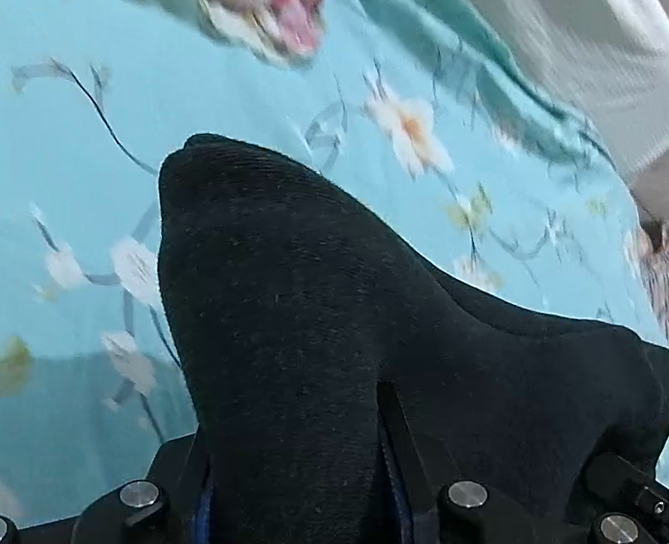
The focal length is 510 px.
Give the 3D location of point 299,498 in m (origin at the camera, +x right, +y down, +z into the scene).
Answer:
(-0.006, 0.041, 0.085)

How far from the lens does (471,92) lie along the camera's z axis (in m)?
0.575

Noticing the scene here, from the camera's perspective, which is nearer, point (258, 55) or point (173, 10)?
point (173, 10)

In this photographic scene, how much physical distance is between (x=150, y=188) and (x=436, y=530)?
20.9 cm

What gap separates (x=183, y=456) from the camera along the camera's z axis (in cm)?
9.0

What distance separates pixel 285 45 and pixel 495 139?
0.332m

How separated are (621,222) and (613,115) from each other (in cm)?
18.9

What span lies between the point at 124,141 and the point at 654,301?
5.340 ft

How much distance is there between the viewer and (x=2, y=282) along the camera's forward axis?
0.164m

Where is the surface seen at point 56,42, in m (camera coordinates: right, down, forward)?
(-0.148, -0.124, 0.226)

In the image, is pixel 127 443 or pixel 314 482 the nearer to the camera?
pixel 314 482

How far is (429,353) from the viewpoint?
130 mm

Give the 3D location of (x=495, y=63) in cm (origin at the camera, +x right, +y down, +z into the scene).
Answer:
(21.8, -27.5, 61.7)

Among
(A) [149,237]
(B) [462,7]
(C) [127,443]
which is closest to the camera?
(C) [127,443]

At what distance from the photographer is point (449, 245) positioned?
41.0 centimetres

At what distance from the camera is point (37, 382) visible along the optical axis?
0.158m

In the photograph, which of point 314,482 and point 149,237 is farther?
point 149,237

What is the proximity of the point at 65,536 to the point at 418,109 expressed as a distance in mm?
477

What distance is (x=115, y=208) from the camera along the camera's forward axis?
216 millimetres

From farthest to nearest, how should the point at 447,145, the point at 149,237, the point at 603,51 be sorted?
the point at 603,51 → the point at 447,145 → the point at 149,237

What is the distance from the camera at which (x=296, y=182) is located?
4.59 inches

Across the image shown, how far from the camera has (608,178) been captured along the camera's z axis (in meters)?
0.790

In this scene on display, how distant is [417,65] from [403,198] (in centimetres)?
21.1
